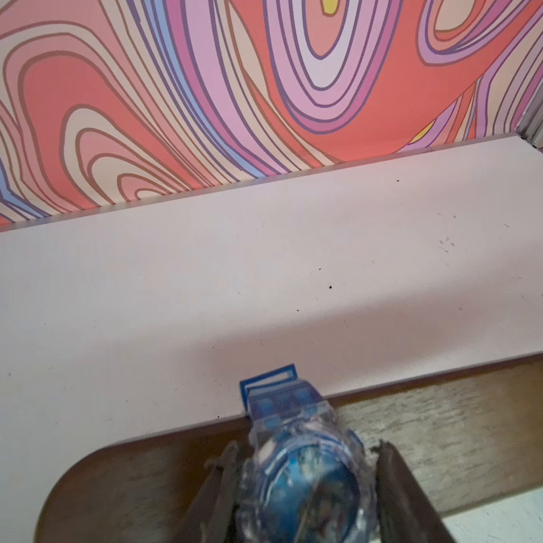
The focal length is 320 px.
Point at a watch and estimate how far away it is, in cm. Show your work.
Position in the image: (308, 496)
Endpoints: (243, 467), (370, 467)
Span in the image = 370 - 243 = 127 px
Actual span ~ 3.4 cm
Distance = focal length * actual span / span in the image = 320 * 3.4 / 127 = 8.6 cm
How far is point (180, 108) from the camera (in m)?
0.398
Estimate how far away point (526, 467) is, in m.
0.123
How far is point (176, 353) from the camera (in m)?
0.302
